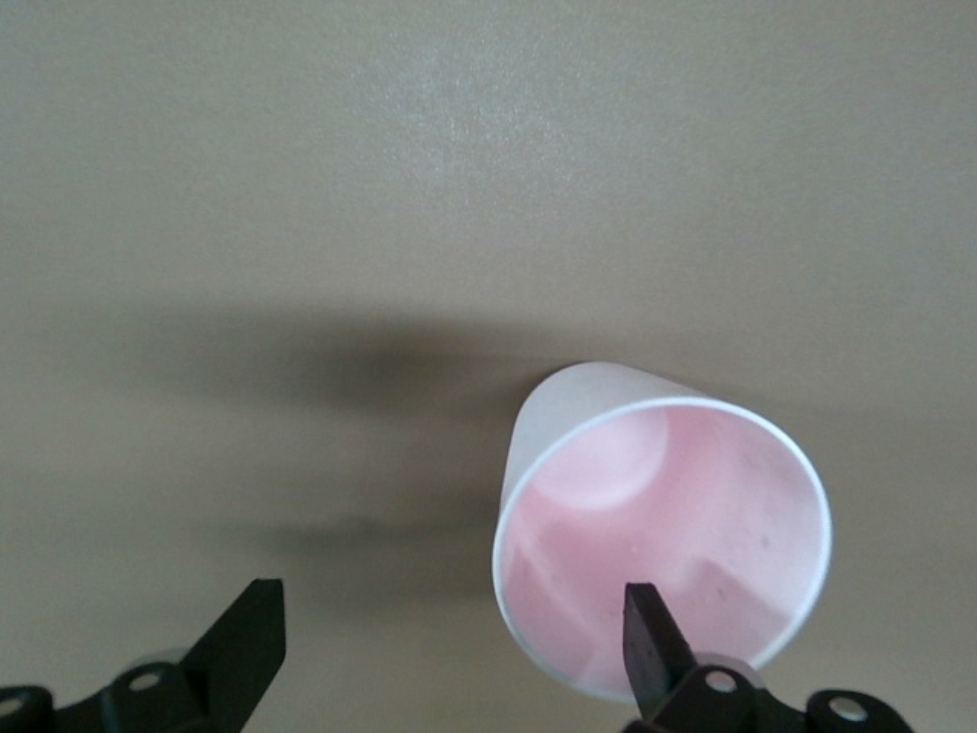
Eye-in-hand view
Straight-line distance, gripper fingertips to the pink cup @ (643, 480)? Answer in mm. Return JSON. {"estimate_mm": 85}
